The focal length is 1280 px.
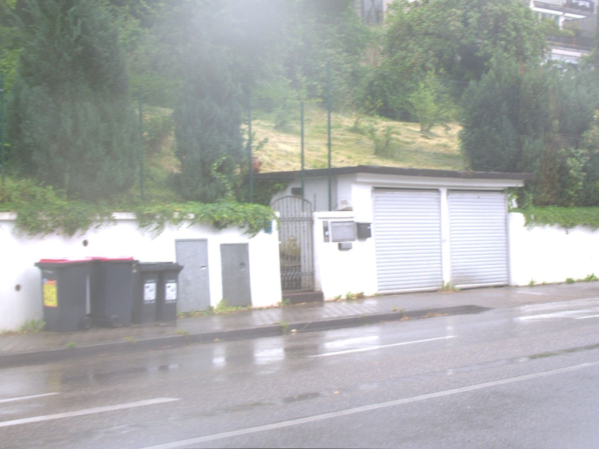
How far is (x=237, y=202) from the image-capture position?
21899mm

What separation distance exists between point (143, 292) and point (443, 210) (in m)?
9.61

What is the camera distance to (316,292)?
23.6 meters

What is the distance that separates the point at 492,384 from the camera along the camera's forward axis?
11.0 m

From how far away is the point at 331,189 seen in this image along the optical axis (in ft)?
83.8

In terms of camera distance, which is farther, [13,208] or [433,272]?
[433,272]

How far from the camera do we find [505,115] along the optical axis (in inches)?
1190

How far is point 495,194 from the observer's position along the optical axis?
28.5 metres

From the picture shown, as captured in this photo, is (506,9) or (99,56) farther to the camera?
(506,9)

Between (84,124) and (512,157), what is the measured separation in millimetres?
13168

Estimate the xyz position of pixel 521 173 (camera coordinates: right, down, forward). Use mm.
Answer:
(4975, -1131, 28800)

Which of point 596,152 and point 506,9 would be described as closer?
point 596,152

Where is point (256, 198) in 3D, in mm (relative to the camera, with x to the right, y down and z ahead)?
(-892, -539, 26530)

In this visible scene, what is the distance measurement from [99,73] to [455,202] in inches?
389

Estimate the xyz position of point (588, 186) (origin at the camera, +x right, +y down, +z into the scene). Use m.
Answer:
(6.94, -0.90, 30.89)

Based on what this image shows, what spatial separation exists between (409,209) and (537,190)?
4.89 metres

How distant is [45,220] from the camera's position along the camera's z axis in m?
18.5

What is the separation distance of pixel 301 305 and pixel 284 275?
63cm

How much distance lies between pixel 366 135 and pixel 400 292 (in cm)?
1457

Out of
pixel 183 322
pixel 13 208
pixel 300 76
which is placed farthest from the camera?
pixel 300 76

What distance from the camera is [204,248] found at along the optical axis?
2127 cm

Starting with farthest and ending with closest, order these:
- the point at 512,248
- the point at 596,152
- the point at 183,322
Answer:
the point at 596,152, the point at 512,248, the point at 183,322

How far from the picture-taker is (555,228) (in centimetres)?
2999
